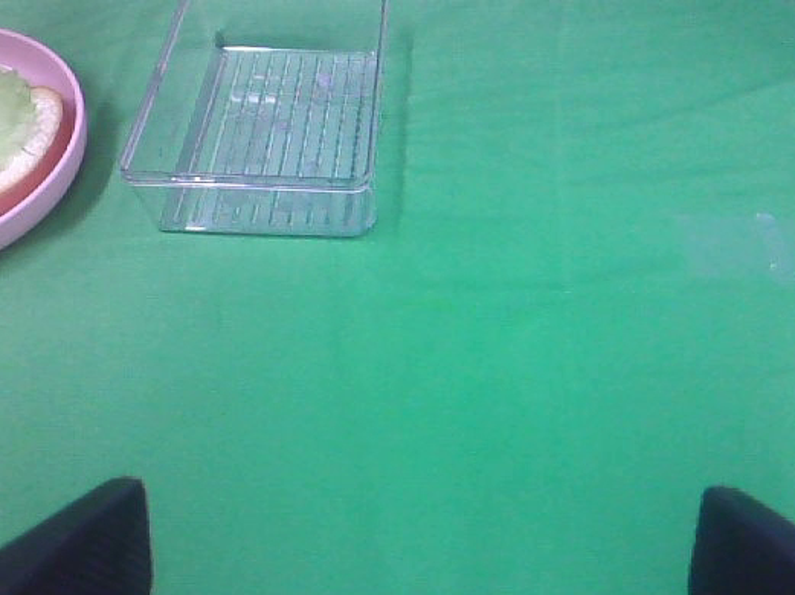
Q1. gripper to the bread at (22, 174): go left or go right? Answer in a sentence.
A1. The bread at (22, 174) is positioned to the gripper's left.

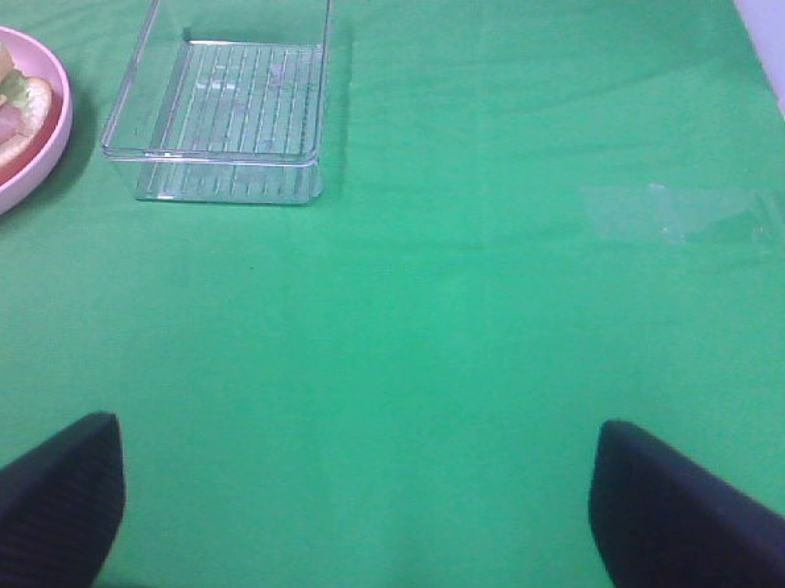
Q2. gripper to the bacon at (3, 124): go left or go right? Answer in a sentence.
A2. The bacon at (3, 124) is positioned to the gripper's left.

